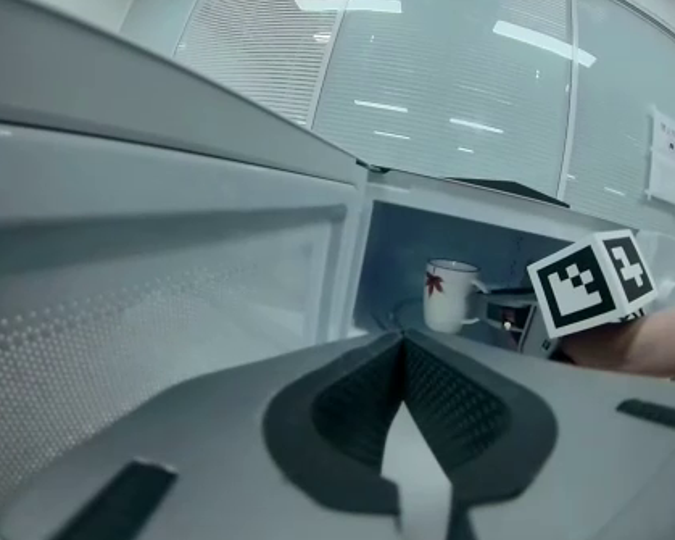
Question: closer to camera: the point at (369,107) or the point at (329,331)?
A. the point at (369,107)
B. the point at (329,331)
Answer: B

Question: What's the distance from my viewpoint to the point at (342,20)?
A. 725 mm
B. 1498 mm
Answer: A

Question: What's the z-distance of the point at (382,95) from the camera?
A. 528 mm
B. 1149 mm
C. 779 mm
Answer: C

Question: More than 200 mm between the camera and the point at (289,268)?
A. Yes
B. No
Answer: B

